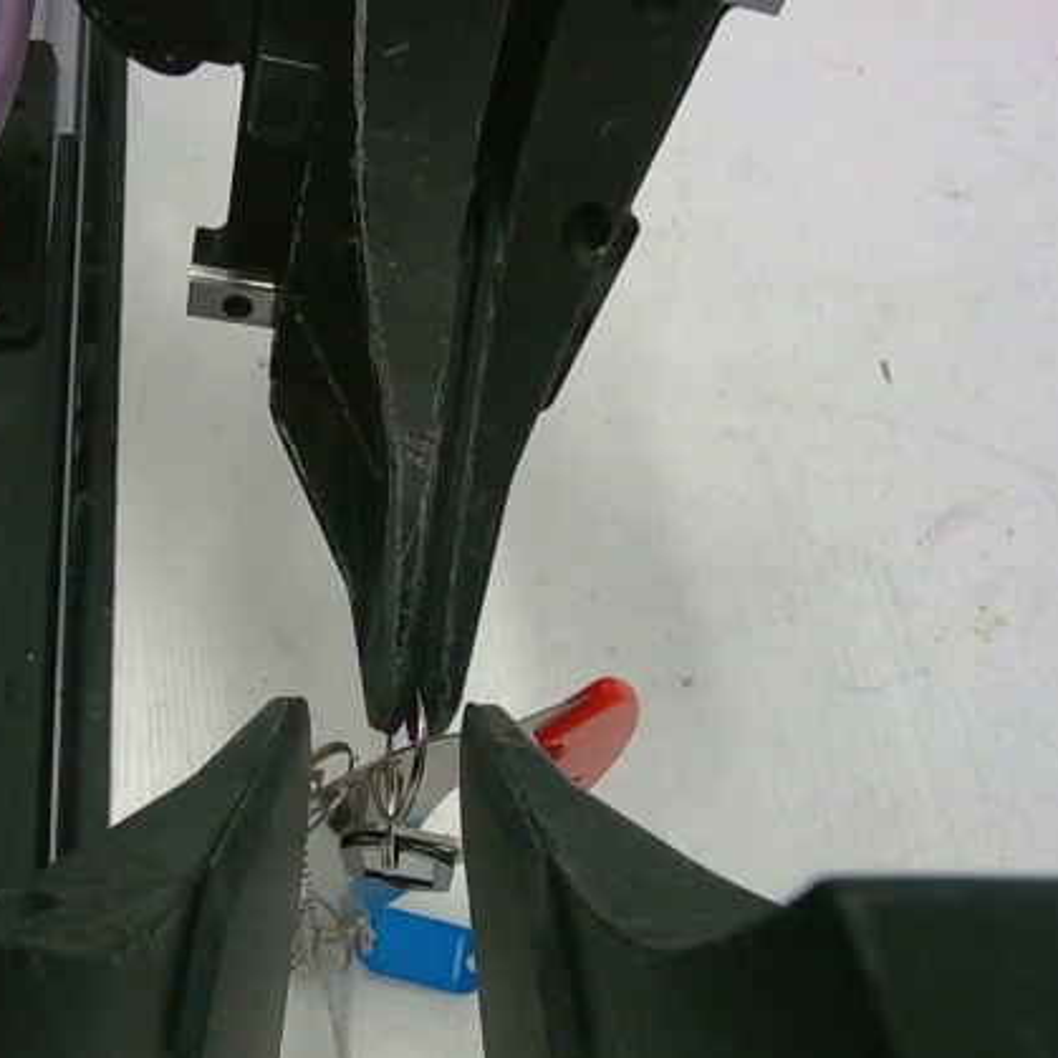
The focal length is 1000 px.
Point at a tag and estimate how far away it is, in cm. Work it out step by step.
Location: (417, 948)
Opposite edges: (415, 984), (431, 920)
Apparent span = √((431 - 415)² + (984 - 920)²) = 66 px
Physical span ≈ 2.2 cm
Depth = focal length · physical span / apparent span = 1000 · 2.2 / 66 = 33.3 cm
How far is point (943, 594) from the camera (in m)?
0.402
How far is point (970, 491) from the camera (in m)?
0.423
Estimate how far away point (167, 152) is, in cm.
50.8
